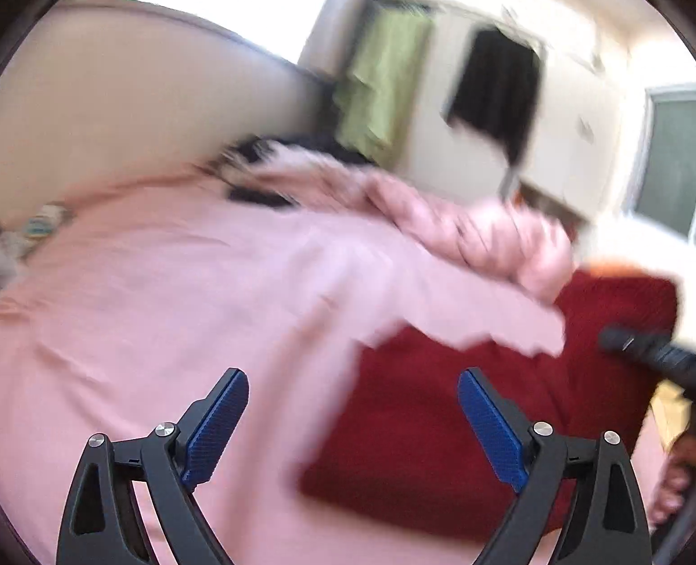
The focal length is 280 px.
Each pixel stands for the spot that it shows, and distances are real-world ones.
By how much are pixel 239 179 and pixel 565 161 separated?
1.721 m

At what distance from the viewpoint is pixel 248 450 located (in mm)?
188

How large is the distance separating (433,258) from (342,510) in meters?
0.672

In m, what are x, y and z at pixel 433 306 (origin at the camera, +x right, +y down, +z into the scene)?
(0.162, 0.045, 0.506)

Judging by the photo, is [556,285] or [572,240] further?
[572,240]

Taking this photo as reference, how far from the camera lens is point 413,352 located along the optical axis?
336 mm

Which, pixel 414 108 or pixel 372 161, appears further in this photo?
pixel 414 108

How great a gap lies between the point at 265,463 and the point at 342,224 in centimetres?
67.1

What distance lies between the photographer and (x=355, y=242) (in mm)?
679

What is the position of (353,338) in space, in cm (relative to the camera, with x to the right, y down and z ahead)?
(0.7, 7.6, 37.0)

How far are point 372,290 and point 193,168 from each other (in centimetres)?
76.9

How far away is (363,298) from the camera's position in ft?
1.516

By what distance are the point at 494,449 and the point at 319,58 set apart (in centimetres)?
153.7

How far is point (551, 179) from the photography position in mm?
1242

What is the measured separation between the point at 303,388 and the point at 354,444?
8.6 cm

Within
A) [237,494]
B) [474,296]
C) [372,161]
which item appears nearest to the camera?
[237,494]

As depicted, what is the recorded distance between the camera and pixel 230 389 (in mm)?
92

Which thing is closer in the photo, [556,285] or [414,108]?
[556,285]

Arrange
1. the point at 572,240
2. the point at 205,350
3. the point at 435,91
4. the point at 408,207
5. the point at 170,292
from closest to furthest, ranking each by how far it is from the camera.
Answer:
1. the point at 205,350
2. the point at 170,292
3. the point at 408,207
4. the point at 435,91
5. the point at 572,240

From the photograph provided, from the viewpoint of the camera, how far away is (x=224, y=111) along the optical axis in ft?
2.718

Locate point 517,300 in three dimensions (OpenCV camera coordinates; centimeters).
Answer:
(45.6, 4.5, 64.8)

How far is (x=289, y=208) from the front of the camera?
0.797 meters

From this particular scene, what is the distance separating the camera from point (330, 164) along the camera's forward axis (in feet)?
2.974
